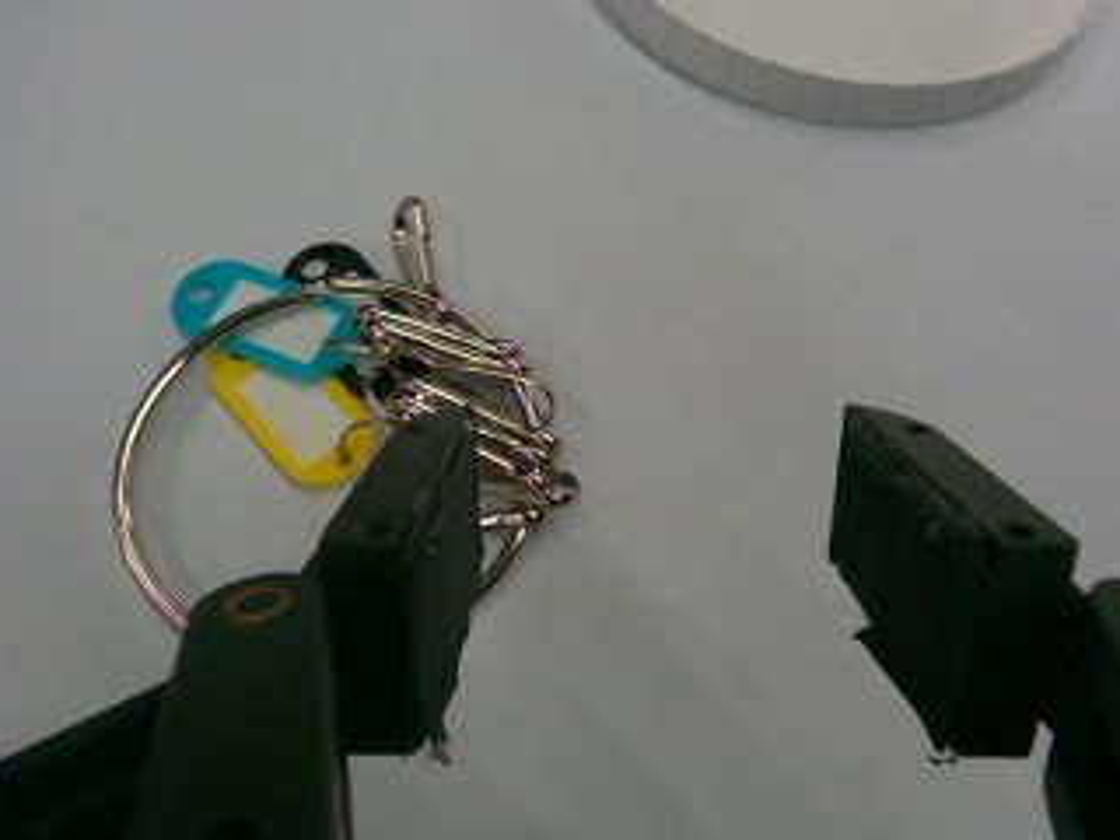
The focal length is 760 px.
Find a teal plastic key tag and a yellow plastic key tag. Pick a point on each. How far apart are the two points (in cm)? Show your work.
Teal plastic key tag: pixel (288, 344), depth ≈ 17.4 cm
Yellow plastic key tag: pixel (309, 425), depth ≈ 16.9 cm
Offset in the image plane ≈ 2.0 cm
Depth offset = 17.4 - 16.9 = 0.5 cm
Total distance = sqrt(offset in the image plane^2 + depth offset^2) = sqrt(2.0^2 + 0.5^2) = 2.1 cm
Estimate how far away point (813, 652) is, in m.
0.16
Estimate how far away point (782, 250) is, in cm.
19.8
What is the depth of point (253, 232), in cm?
19.2
